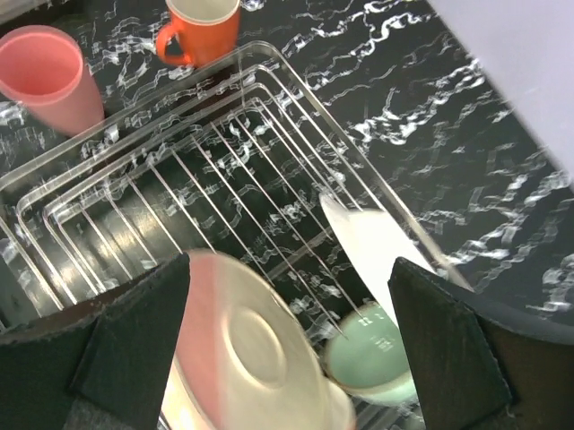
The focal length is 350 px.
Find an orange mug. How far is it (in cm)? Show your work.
Pixel: (204, 26)
Endpoints: (159, 33), (238, 33)
Apparent size = 238 - 159 = 79 px
Physical size ≈ 9.3 cm
Depth = focal length × physical size / apparent size = 350 × 9.3 / 79 = 41.2 cm
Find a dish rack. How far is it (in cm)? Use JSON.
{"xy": [220, 161], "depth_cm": 45.4}
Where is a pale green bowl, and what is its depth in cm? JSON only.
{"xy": [368, 363], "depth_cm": 35.0}
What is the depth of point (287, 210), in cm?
45.6
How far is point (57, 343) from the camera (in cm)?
6.7
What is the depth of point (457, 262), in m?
0.481
